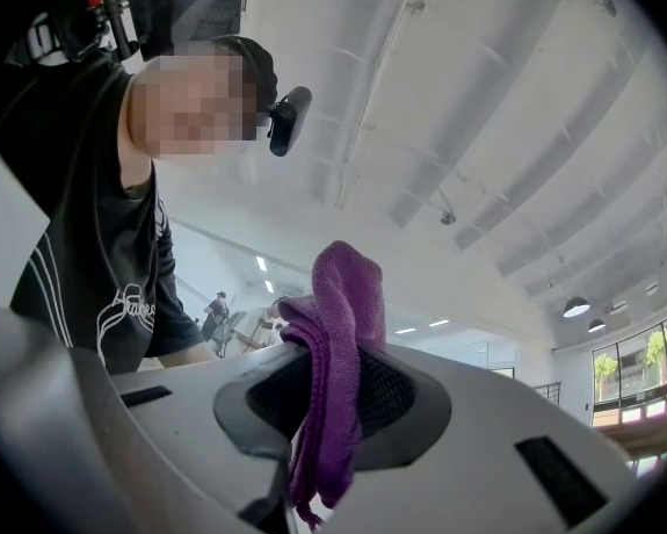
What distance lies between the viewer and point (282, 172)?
103.03 inches

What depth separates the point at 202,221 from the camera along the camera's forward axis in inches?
104.12

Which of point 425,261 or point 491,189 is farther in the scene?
point 425,261

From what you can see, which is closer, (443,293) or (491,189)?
(491,189)

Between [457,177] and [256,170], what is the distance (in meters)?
3.220

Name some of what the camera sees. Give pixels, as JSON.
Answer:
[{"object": "cloth", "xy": [336, 356]}]

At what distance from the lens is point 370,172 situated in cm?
239.9

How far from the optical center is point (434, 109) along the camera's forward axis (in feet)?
4.746

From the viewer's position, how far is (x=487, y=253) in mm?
3066

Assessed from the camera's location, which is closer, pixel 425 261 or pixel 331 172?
pixel 331 172

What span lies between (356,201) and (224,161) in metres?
2.420

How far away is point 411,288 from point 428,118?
2.583 m

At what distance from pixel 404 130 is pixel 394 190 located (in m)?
0.956

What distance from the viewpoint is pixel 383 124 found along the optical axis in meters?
1.778

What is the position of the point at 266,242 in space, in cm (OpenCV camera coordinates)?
(-107.1, -38.8, 267.4)

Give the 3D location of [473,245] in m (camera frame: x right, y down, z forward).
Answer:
(2.925, -0.409, 3.048)

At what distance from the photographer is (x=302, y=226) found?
2.860 meters

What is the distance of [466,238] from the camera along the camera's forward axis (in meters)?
3.000
